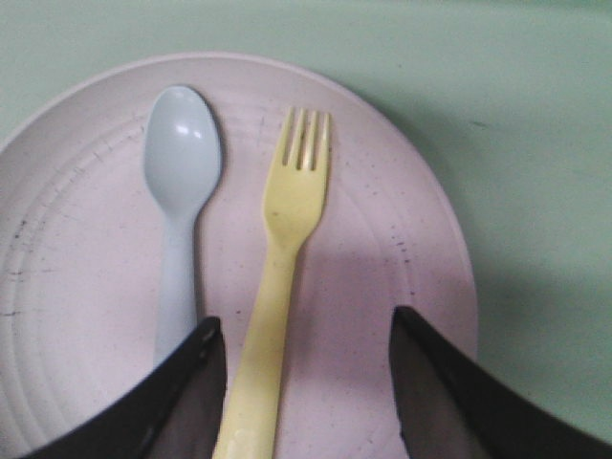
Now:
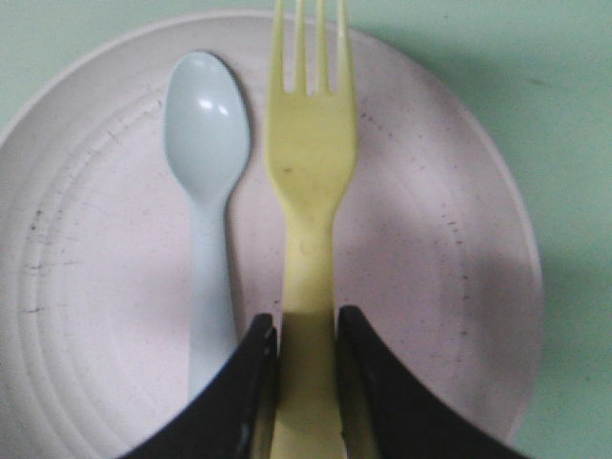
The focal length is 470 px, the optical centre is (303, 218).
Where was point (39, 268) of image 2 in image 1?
[19, 274]
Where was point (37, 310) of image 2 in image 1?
[14, 313]
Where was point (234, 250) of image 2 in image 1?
[202, 263]
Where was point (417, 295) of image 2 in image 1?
[369, 310]
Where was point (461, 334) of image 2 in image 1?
hidden
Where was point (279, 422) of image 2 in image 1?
moved
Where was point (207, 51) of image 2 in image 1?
[188, 85]
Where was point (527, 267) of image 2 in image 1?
[463, 283]
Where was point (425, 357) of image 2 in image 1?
[375, 368]
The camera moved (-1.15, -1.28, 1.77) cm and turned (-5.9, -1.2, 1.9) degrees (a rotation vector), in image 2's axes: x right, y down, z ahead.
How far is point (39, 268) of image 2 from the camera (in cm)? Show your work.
Same point in image 1: (19, 274)
Lens distortion: small
Corrected for the turn = (19, 274) rotated by (5.9, 1.2, -1.9) degrees = (36, 234)
Shift in y = 234 - 268 = -34 px
Pixels from centre = 234 - 218 = 16 px
Depth = (focal length * move down - pixels from centre * move ahead) / shift = (470 * (-1.28) - 16 * 1.77) / (-34) = (-601.6 - 28.32) / (-34) = -629.92 / (-34) = 18.5 cm
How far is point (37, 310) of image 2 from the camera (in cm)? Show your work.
Same point in image 1: (14, 313)
Lens distortion: small
Corrected for the turn = (14, 313) rotated by (5.9, 1.2, -1.9) degrees = (34, 272)
Shift in y = 272 - 310 = -38 px
Pixels from centre = 272 - 218 = 54 px
Depth = (focal length * move down - pixels from centre * move ahead) / shift = (470 * (-1.28) - 54 * 1.77) / (-38) = (-601.6 - 95.58) / (-38) = -697.18 / (-38) = 18.3 cm
